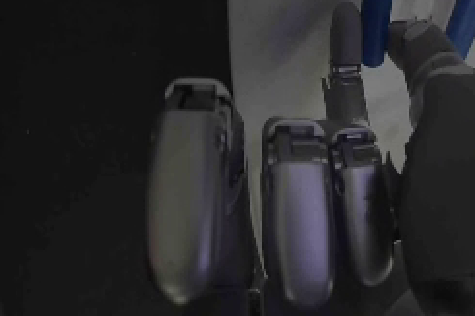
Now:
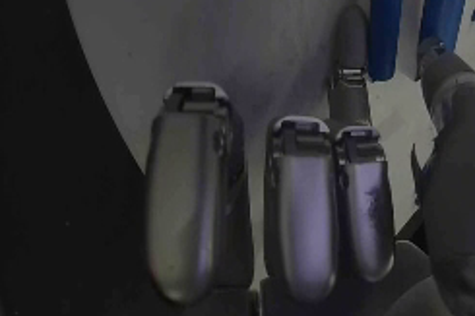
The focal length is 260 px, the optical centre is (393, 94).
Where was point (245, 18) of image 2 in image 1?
out of view
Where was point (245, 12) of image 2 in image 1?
out of view
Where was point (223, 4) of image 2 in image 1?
out of view
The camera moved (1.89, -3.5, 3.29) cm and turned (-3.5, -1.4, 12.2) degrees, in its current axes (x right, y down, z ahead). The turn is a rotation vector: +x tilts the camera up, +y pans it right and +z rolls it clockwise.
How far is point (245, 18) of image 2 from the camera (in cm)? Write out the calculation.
In image 1: out of view, so can't triangulate
Estimated depth ≈ 8.7 cm
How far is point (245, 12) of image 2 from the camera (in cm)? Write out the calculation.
In image 1: out of view, so can't triangulate
Estimated depth ≈ 8.6 cm
